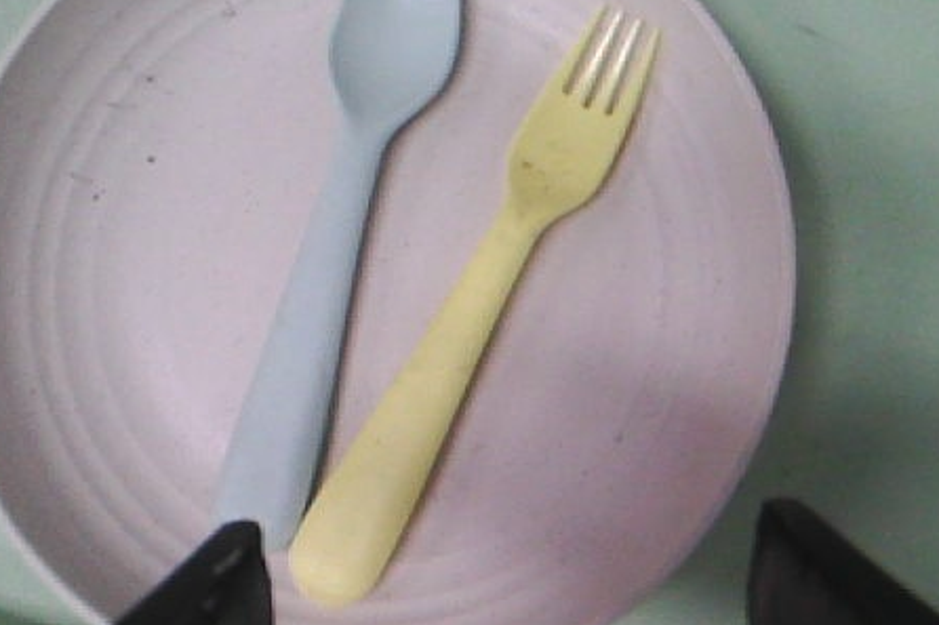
### The fork at (575, 129), left of the hand or right of it?
right

### Please report the distance between the fingertips and the off-white plate at (140, 173).
19.2 cm

### From the fingertips, how far forward (along the gripper axis) is the fork at (575, 129)?
16.6 cm

### camera view, up or down, to get the fingers pointed at the fork at (575, 129)
up

